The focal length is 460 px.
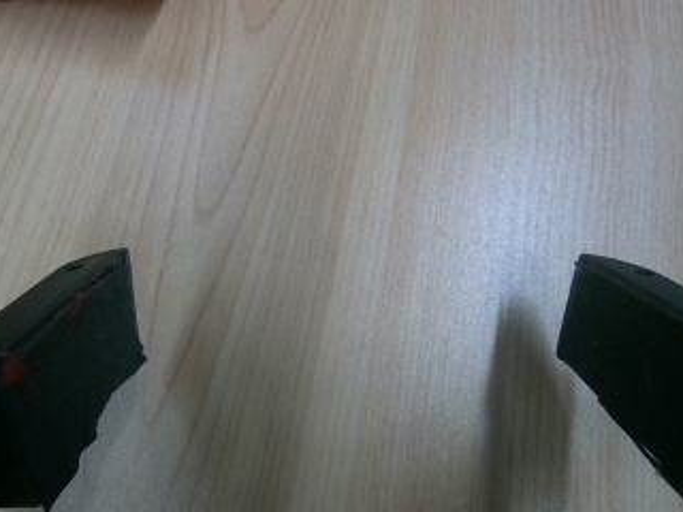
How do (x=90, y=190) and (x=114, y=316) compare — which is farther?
(x=90, y=190)

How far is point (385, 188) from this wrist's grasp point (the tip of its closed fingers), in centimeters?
2.8

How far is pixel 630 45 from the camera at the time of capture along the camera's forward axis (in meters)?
0.135

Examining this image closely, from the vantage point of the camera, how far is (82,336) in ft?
0.233

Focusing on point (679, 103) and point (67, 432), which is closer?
point (67, 432)

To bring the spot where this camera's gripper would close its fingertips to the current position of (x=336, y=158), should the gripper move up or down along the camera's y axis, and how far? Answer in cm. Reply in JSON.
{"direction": "up", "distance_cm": 3.3}

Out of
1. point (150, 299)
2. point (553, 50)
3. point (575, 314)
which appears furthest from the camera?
point (553, 50)

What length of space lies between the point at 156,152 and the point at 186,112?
0.015m

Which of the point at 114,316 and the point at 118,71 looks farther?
the point at 118,71

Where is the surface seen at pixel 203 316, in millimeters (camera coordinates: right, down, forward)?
(-33, 15, 110)

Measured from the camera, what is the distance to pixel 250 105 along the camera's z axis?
0.128 meters

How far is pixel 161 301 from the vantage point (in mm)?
111

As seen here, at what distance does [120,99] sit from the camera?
0.128 metres

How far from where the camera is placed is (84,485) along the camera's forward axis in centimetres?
9.8

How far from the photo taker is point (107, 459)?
100mm

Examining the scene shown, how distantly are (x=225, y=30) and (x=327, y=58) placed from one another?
0.032 metres

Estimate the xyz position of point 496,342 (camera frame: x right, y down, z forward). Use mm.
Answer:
(35, 20, 110)

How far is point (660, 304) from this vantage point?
0.237 feet

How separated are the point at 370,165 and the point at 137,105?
0.068 m

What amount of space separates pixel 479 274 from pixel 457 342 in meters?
0.018

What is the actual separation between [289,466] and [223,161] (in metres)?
0.077

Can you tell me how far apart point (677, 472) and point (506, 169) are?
7.5 centimetres

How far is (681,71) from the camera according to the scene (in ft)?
0.436

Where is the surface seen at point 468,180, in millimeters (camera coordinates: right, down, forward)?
(32, -19, 122)

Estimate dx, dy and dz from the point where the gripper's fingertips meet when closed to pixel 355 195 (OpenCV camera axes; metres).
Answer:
(0.003, -0.023, 0.006)

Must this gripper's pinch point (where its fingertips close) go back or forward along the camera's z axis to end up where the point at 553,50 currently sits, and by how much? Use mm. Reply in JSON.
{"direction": "forward", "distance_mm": 21}

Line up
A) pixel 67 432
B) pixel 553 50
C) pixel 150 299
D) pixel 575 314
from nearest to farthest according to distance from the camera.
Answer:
pixel 67 432, pixel 575 314, pixel 150 299, pixel 553 50
